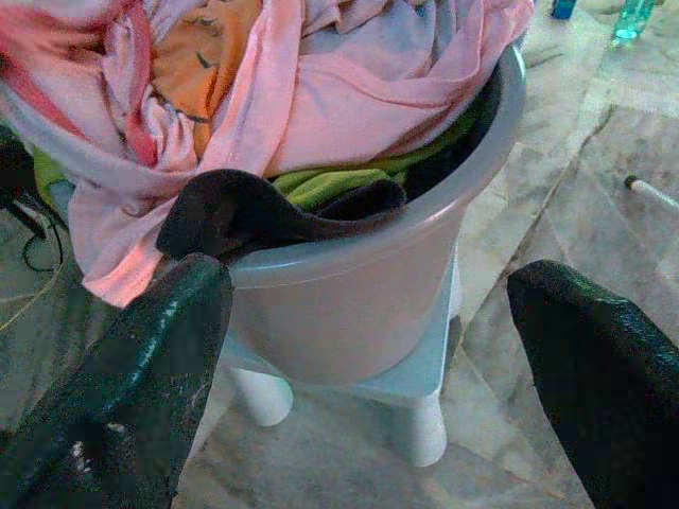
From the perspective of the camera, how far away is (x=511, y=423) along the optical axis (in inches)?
25.94

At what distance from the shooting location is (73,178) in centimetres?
23.2

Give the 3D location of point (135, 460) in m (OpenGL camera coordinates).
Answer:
(-0.029, -0.030, -0.060)

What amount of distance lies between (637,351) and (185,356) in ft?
0.24

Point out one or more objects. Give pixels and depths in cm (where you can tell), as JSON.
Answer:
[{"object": "little light blue stool", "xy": [413, 371], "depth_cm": 44.7}, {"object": "pink garment", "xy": [350, 74], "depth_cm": 23.4}, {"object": "pale plastic basin", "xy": [350, 286]}, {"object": "green cloth", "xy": [328, 182], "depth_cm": 21.5}]

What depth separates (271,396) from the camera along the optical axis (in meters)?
0.64

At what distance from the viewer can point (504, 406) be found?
0.67 meters

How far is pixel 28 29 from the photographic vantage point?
0.22 m

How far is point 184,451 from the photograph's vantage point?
0.08 m

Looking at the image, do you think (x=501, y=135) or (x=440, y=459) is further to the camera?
(x=440, y=459)

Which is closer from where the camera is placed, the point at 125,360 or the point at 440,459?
the point at 125,360

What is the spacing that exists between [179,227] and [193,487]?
643 millimetres

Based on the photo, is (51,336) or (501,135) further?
(51,336)

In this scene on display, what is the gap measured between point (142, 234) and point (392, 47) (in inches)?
7.05

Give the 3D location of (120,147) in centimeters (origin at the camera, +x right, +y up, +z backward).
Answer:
(-11.9, 5.6, -22.4)

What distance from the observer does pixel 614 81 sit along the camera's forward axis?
1.05m

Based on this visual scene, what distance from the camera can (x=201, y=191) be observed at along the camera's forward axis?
6.60 inches

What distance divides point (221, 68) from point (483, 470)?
2.118ft
